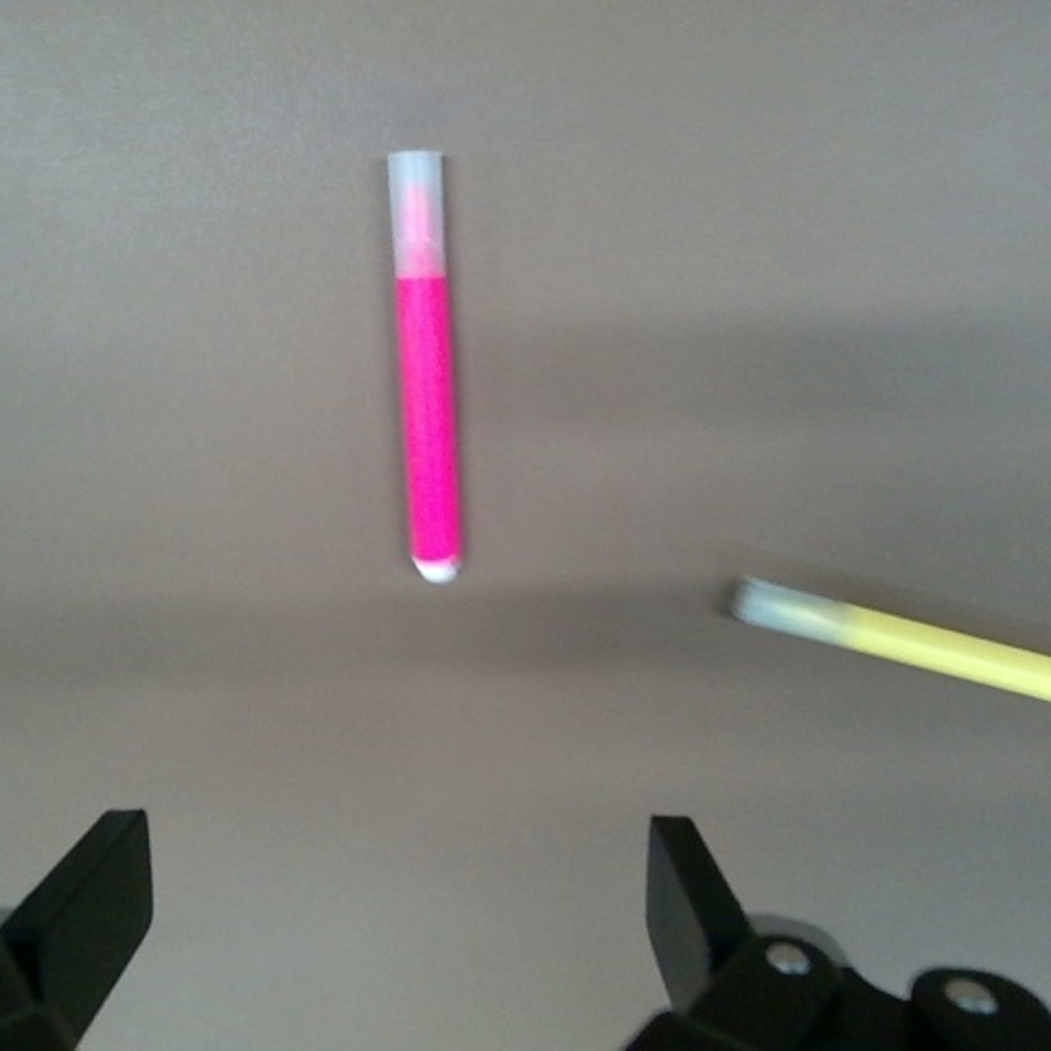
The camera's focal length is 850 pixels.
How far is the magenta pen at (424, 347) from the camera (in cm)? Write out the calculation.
Actual span ~ 13.5 cm
Edge pixels: (414, 151), (437, 582)
Apparent span = sqrt((437 - 414)**2 + (582 - 151)**2) = 432 px
Depth = focal length * actual span / apparent span = 850 * 13.5 / 432 = 26.6 cm
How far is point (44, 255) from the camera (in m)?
0.265
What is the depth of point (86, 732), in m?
0.319
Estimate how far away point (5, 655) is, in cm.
31.0
